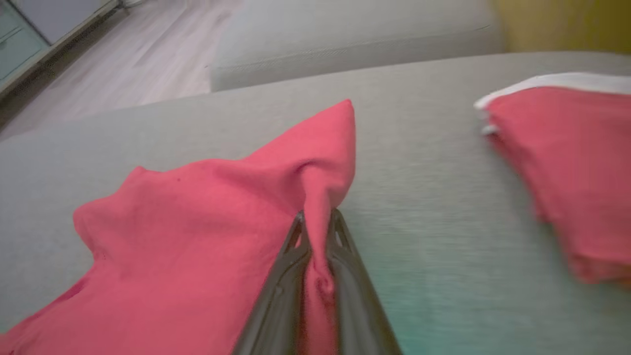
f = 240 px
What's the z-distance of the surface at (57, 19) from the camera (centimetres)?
Relative to the camera, the surface at (57, 19) sits at a depth of 156.5 centimetres.

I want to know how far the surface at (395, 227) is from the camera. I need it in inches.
The depth of the surface at (395, 227) is 6.1 inches.

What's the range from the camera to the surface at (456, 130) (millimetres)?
Seen from the camera, the surface at (456, 130) lies at a depth of 194 millimetres.

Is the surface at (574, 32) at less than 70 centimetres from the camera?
yes

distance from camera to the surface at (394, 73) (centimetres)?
The camera sees the surface at (394, 73) at a depth of 26.9 centimetres.

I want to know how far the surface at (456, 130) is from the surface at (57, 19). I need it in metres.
The vector from the surface at (456, 130) to the surface at (57, 19) has a length of 2.653 metres.

